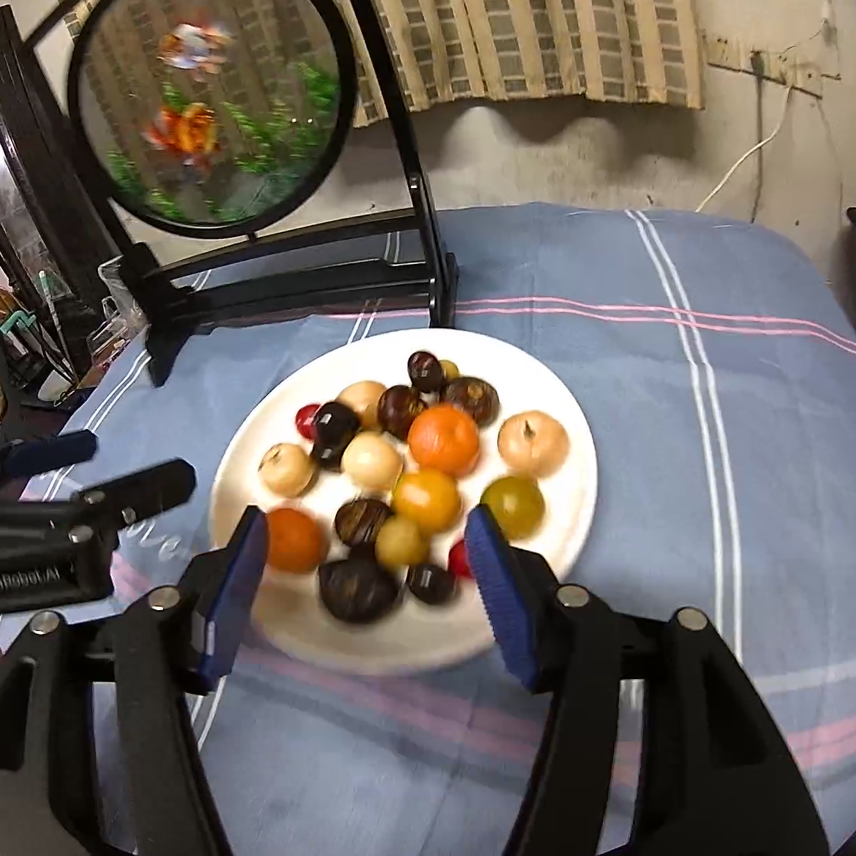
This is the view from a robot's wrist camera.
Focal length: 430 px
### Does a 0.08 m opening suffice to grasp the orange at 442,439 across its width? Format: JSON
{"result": true}

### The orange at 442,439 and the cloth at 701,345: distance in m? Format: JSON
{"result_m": 0.233}

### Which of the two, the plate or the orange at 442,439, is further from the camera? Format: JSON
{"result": "orange"}

